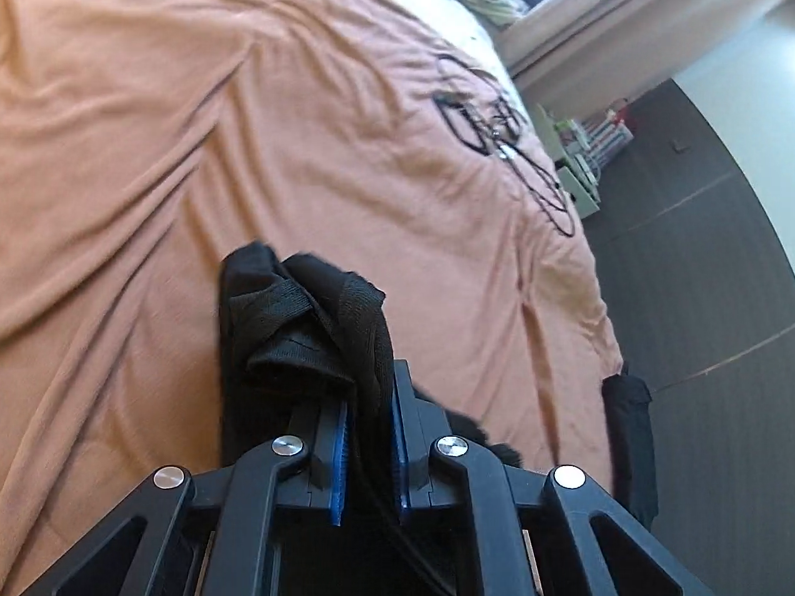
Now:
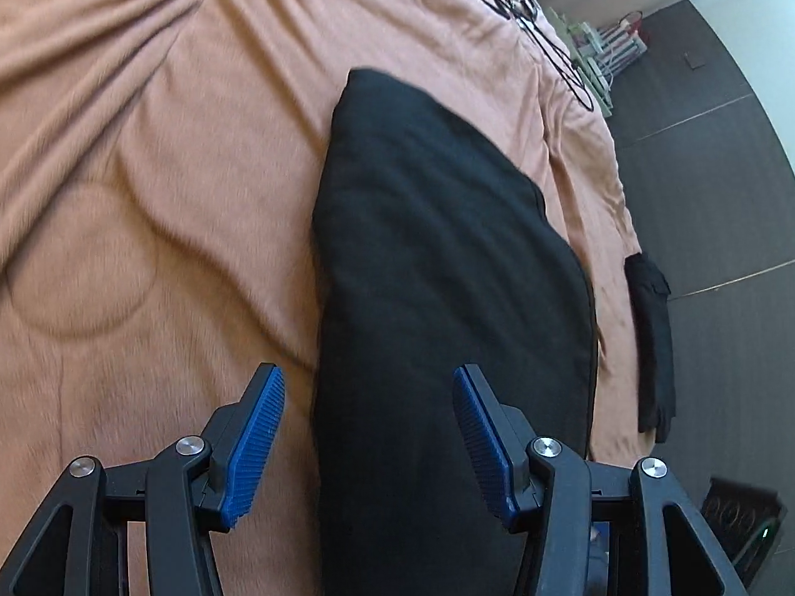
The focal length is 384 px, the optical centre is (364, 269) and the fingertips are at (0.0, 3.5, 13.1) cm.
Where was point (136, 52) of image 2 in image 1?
[117, 302]
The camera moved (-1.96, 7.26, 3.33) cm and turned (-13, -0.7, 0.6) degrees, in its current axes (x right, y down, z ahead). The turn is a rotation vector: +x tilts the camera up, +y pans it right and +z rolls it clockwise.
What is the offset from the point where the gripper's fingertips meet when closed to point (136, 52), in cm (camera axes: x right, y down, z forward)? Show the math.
Match in image 1: (117, 302)
Lens distortion: too large to triangulate
Depth by eye: about 12.0 cm
Right of the camera: about -9.5 cm
Down from the camera: about -9.0 cm
Offset = (right, down, depth) - fingertips = (-9.5, -9.0, 12.0) - (0.0, 3.5, 13.1) = (-9.5, -12.5, -1.1) cm
Between the fingers? no
